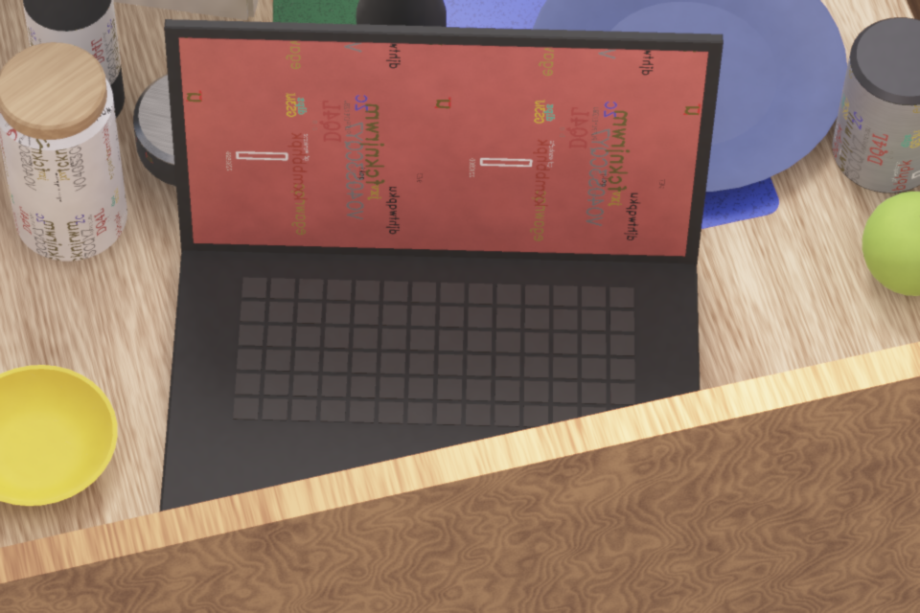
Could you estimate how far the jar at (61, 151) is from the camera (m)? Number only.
2.01
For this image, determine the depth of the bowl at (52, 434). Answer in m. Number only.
2.05
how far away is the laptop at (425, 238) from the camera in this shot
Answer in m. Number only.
2.10
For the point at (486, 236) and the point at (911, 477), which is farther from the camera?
point at (486, 236)
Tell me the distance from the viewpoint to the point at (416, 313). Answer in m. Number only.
2.09
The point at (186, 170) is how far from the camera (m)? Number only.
2.06
